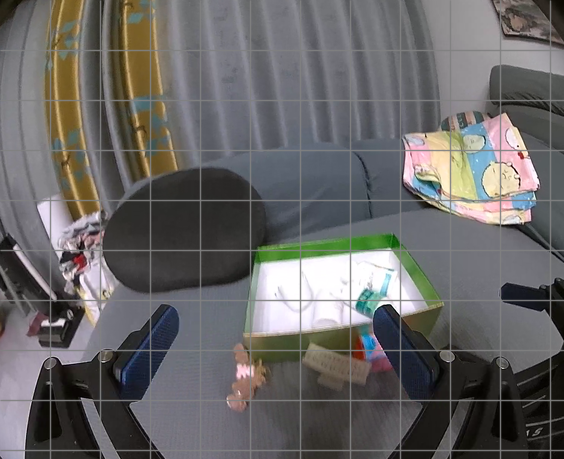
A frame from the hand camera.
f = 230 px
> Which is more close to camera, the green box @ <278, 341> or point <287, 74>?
the green box @ <278, 341>
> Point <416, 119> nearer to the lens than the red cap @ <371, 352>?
no
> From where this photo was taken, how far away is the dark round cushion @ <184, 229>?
0.450 m
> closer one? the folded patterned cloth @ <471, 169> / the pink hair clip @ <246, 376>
the pink hair clip
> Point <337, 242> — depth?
0.420 m
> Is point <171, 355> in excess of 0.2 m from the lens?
yes
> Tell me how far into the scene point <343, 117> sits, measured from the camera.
1.026 m
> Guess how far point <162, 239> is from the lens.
0.440 m
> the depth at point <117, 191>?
0.836 m
